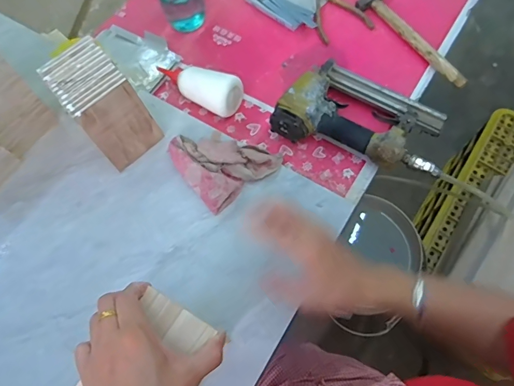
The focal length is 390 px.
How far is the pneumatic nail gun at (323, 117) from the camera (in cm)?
59.3
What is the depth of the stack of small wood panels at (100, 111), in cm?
56.6
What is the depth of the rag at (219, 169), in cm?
57.5
